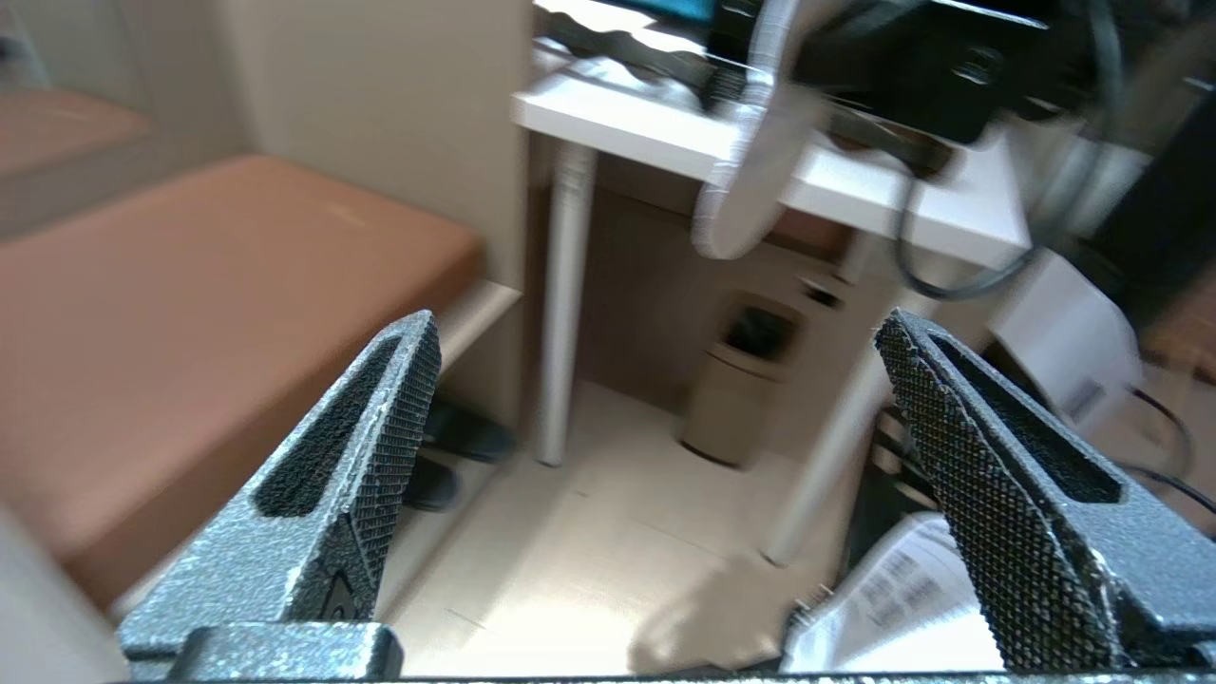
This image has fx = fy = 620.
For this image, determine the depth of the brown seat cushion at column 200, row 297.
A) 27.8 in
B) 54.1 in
A)
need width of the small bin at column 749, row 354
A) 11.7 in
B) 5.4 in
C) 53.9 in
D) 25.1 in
B)
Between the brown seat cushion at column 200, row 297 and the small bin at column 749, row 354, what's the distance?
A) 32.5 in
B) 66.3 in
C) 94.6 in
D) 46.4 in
A)
